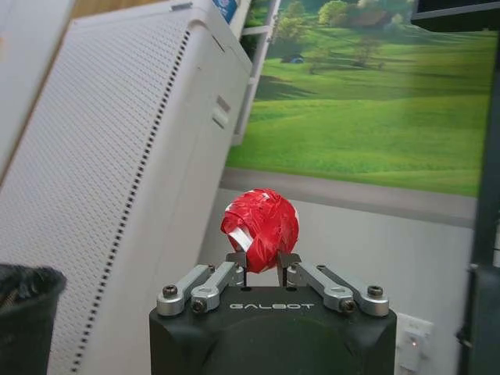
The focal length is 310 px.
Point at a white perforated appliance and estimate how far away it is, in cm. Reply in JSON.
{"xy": [112, 180], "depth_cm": 68.8}
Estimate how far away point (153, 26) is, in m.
0.79
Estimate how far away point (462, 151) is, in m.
0.84
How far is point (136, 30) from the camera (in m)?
0.81
